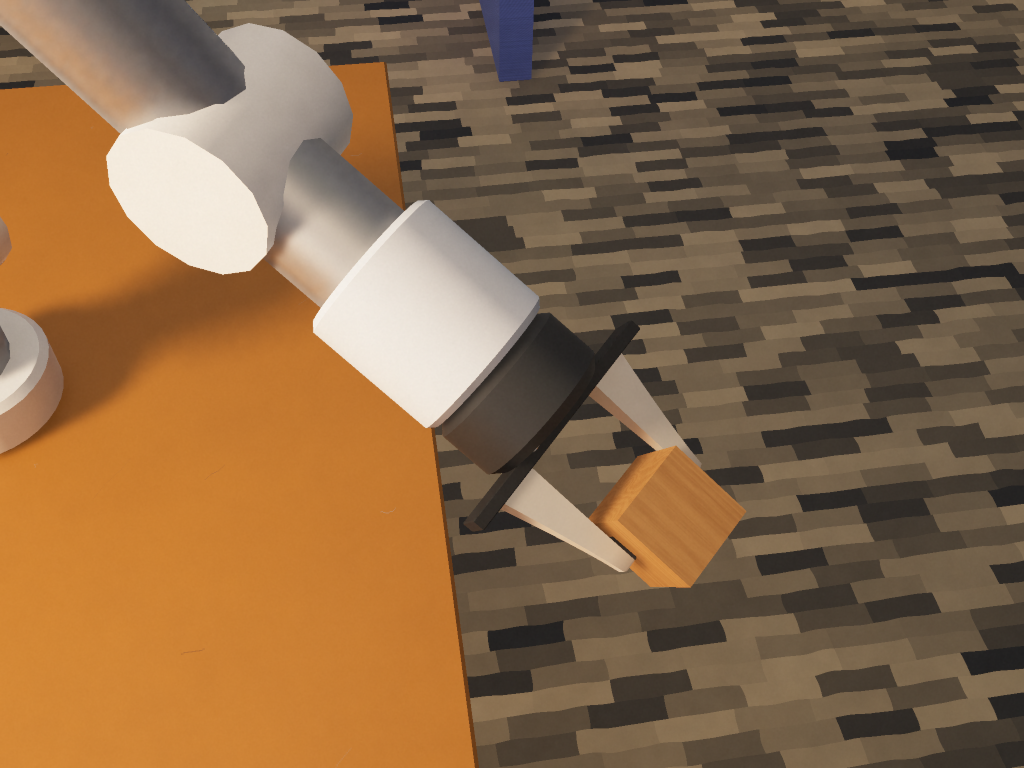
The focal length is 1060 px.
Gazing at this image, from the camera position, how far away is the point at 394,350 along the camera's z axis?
0.416m

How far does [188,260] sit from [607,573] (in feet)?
3.492

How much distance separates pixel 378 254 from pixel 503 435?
86mm

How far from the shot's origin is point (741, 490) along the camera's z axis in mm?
1515

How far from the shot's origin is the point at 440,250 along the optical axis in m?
0.417

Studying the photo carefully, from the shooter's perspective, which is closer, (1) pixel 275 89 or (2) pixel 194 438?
(1) pixel 275 89

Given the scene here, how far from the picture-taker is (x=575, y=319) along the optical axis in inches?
67.93

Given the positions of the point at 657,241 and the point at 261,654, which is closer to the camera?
the point at 261,654

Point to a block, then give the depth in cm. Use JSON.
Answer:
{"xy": [668, 517], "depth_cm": 43.9}

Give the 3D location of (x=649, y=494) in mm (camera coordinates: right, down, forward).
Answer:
(57, 46, 438)

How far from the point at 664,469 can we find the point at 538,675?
0.947 m

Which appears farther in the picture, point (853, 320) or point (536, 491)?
point (853, 320)

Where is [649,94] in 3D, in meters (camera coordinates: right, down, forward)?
(0.275, -0.580, 2.128)

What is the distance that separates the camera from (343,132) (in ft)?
1.473

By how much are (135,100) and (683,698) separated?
1.106 metres

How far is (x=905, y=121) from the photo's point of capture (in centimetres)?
208.3

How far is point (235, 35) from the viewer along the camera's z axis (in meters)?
0.430

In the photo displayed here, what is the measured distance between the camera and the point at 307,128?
42.2 cm
